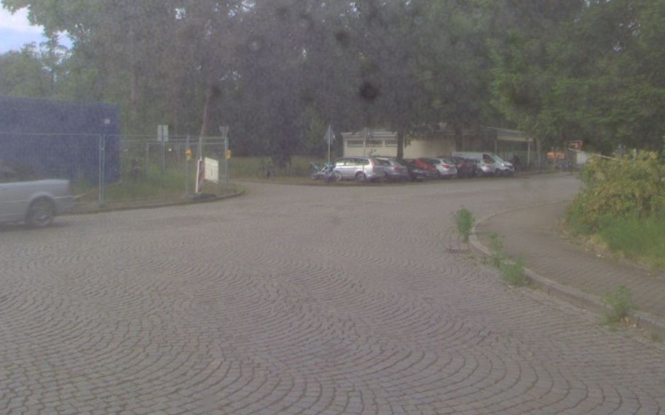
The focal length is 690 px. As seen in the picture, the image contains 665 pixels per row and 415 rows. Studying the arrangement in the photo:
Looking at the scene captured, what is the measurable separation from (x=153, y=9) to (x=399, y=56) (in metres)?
17.5

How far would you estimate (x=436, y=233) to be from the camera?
1510 cm

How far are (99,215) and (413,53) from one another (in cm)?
3733

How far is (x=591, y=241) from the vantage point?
471 inches

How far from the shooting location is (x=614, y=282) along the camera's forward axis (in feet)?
28.8

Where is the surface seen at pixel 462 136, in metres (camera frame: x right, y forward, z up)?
(11.58, 62.19, 6.15)

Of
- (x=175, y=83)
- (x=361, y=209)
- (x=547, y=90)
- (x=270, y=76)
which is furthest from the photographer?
(x=270, y=76)

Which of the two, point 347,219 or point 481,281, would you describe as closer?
point 481,281

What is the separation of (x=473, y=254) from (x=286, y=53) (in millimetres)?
26894

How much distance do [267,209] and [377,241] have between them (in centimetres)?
689

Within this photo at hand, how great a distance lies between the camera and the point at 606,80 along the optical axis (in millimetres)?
15226

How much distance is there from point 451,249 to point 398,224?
3.63 m

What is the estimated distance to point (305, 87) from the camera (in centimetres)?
4392

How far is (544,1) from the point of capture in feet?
59.0

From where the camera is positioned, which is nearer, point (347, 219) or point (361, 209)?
point (347, 219)

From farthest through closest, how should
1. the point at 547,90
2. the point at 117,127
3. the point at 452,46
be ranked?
the point at 452,46
the point at 117,127
the point at 547,90

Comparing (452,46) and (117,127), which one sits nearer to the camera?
(117,127)

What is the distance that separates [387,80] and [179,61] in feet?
57.8

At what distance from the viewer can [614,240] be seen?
10633 millimetres

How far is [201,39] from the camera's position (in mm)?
37971

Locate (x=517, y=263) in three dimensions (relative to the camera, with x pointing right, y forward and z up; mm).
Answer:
(2399, 9194, -689)

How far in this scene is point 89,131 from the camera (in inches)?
886

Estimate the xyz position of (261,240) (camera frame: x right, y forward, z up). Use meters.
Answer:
(-1.30, 12.69, -0.56)
